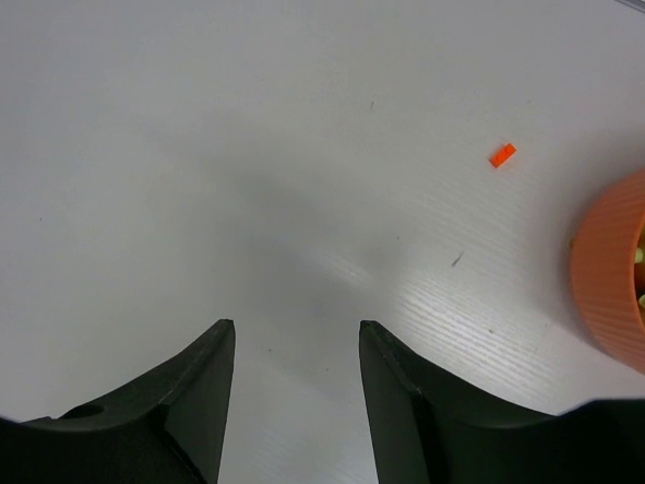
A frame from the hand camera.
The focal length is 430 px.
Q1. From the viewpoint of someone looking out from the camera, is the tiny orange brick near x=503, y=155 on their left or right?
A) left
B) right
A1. B

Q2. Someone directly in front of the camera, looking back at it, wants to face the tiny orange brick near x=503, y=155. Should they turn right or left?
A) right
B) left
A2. B

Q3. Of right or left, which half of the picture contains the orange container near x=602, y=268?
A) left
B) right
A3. B

